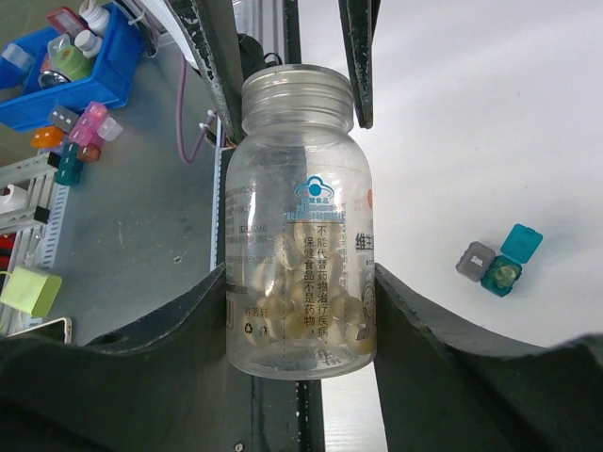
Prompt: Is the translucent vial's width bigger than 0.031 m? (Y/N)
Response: Y.

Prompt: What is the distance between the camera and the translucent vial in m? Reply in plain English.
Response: Measured from the camera, the translucent vial is 0.109 m away.

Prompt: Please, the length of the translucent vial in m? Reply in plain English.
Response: From one end to the other, the translucent vial is roughly 0.096 m.

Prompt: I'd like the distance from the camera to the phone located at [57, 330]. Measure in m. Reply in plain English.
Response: As far as I can tell, the phone located at [57, 330] is 0.586 m from the camera.

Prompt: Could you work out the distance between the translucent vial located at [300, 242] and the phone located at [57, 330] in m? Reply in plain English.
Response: The segment joining the translucent vial located at [300, 242] and the phone located at [57, 330] has a length of 0.640 m.

